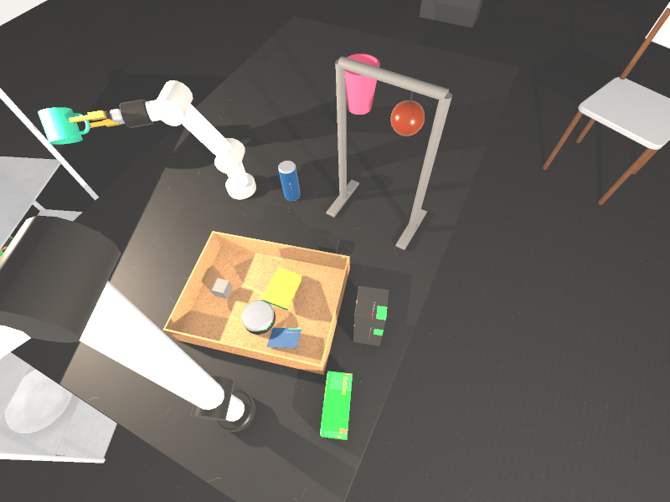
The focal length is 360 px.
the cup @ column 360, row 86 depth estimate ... 0.79 m
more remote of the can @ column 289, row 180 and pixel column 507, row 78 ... pixel column 507, row 78
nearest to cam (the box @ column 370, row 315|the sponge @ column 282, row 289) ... the box
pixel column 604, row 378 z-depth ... 1.63 m
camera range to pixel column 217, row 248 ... 1.06 m
